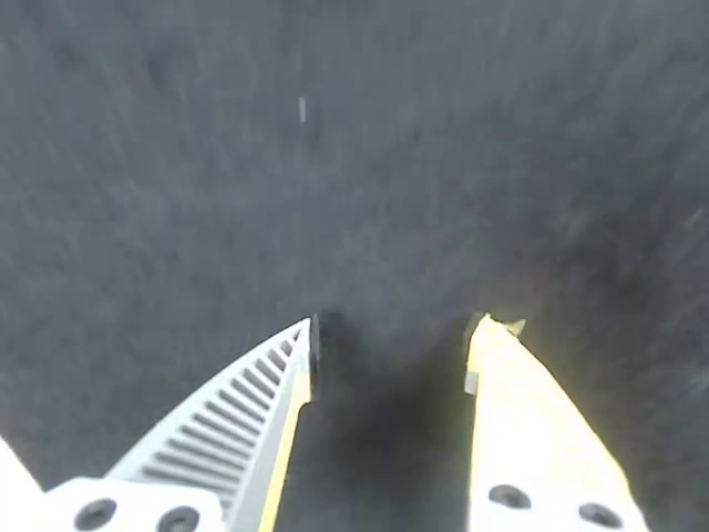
(1) Please estimate how far point column 666, row 288 lies from point column 144, row 249.
[A] 7 centimetres
[B] 16 centimetres
[C] 4 centimetres
[D] 10 centimetres
Solution: B
(2) Depth of point column 386, row 256 from the viewer?
[A] 9 centimetres
[B] 15 centimetres
[C] 24 centimetres
Solution: B
(3) Looking at this photo, what's the depth of point column 144, row 249?
[A] 8 centimetres
[B] 16 centimetres
[C] 4 centimetres
Solution: B
